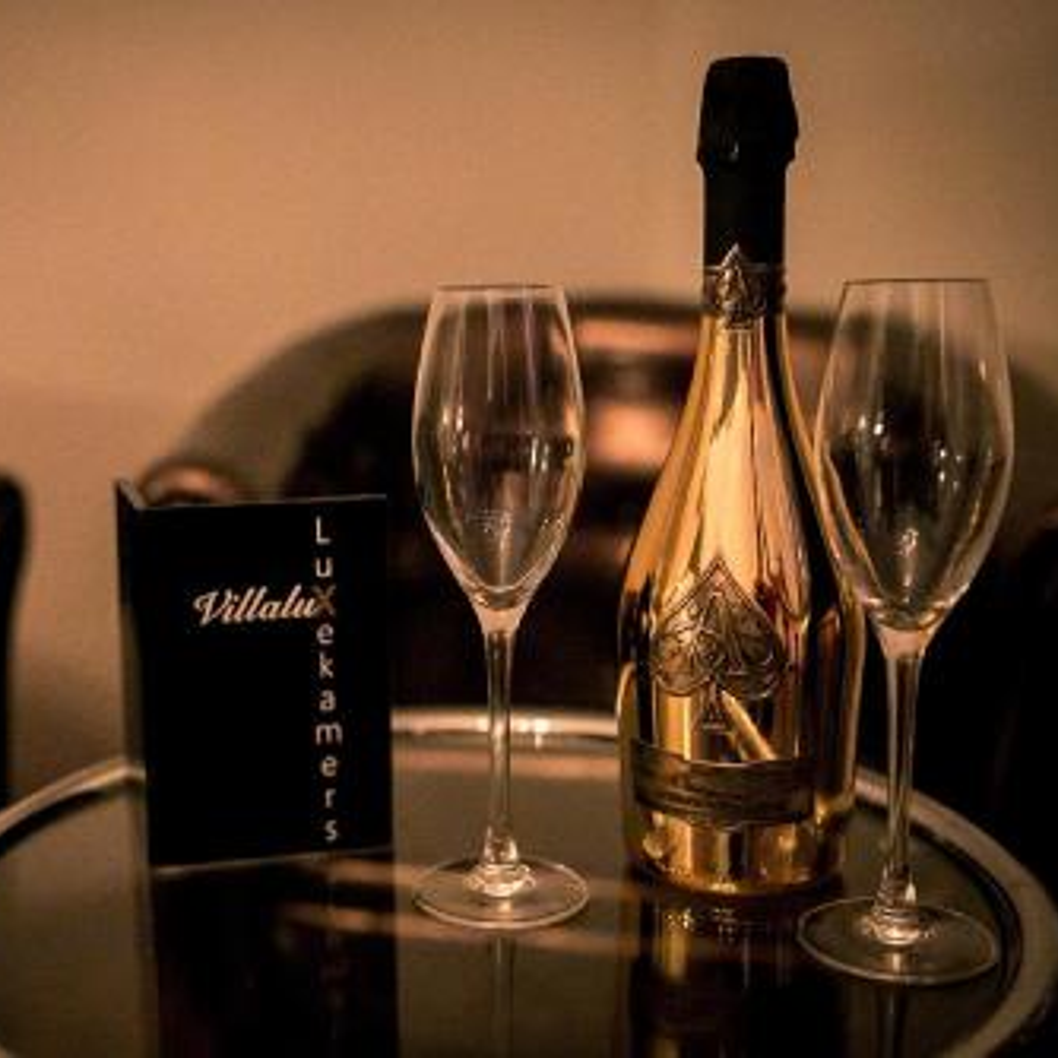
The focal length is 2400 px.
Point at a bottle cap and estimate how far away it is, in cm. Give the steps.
Position in the image: (745, 112)
Endpoints: (739, 163), (755, 55)
Size in the image = √((755 - 739)² + (163 - 55)²) = 109 px
True size ≈ 4.0 cm
Distance = focal length × true size / size in the image = 2400 × 4.0 / 109 = 88.1 cm
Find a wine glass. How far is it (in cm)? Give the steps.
Position in the image: (907, 559)
Endpoints: (894, 977), (920, 280)
Size in the image = √((920 - 894)² + (977 - 280)²) = 697 px
True size ≈ 24.9 cm
Distance = focal length × true size / size in the image = 2400 × 24.9 / 697 = 85.7 cm
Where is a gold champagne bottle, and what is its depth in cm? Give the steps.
Position in the image: (739, 565)
Endpoints: (733, 888), (745, 58)
Size in the image = √((745 - 733)² + (888 - 58)²) = 830 px
True size ≈ 32.5 cm
Distance = focal length × true size / size in the image = 2400 × 32.5 / 830 = 94.0 cm
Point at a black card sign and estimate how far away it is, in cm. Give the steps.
Position in the image: (258, 676)
Endpoints: (242, 505), (270, 853)
Size in the image = √((270 - 242)² + (853 - 505)²) = 349 px
True size ≈ 14.3 cm
Distance = focal length × true size / size in the image = 2400 × 14.3 / 349 = 98.3 cm
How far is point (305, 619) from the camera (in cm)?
97.8
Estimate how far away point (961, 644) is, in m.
1.246
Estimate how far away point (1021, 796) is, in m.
1.169
